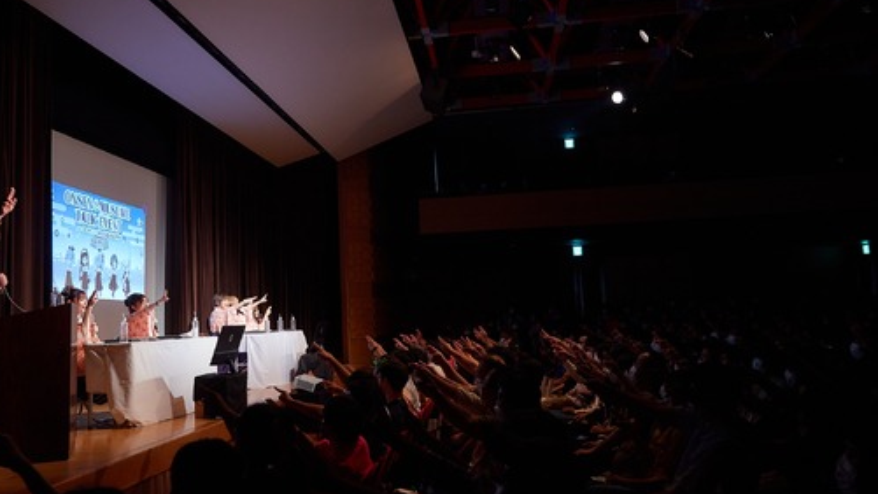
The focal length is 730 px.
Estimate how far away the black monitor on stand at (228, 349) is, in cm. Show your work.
Endpoints: (229, 325), (229, 372)
Actual span ≈ 38.0 cm
Span in pixels = 372 − 325 = 47 px
Distance = focal length × actual span ÷ span in pixels = 730 × 38.0 ÷ 47 = 590.2 cm
